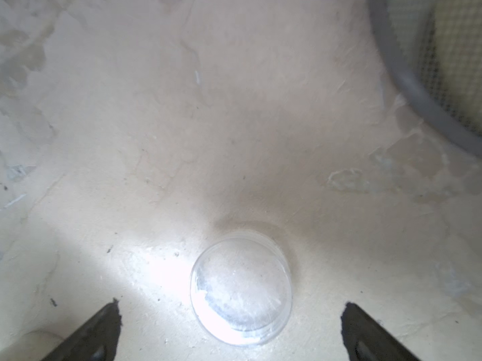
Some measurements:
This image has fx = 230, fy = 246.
Prompt: gripper pushed 10 centimeters where it points... still short of the loose lid at x=243, y=289?
1. No
2. Yes
Response: 1

Prompt: How far to the side of the end effector does the loose lid at x=243, y=289 lie? Report lengths in centimeters.
Response: Right by 0.7 centimeters.

